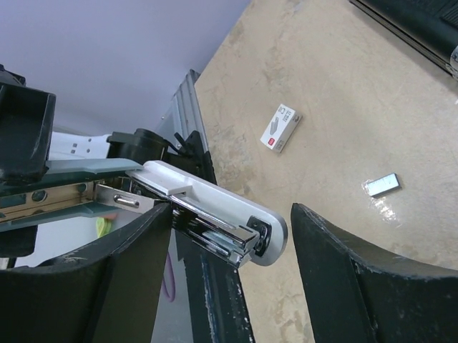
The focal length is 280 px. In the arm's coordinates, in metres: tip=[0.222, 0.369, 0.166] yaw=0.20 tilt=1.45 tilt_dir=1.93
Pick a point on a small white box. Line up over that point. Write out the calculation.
Small white box: pixel (282, 125)
Where the gripper would land: (232, 209)
Error right in the image ≈ -0.066 m, after correcting for the viewing angle (in raw pixels, the point is right of the landing spot)
Error up in the image ≈ 0.159 m
Image right, in the arm's axes = (cos(yaw), sin(yaw)) = (cos(0.20), sin(0.20)) = (0.980, 0.199)
Image up, in the arm's axes = (-sin(yaw), cos(yaw)) = (-0.199, 0.980)
Move = error right * image right + error up * image up = -0.066 * (0.980, 0.199) + 0.159 * (-0.199, 0.980) = (-0.096, 0.143) m
Target = tip + move = (0.222, 0.369) + (-0.096, 0.143) = (0.126, 0.512) m
Length of the move = sqrt((-0.096)^2 + 0.143^2) = 0.172 m
Lined up before moving (within 0.02 m)? 0.172 >= 0.02, so no
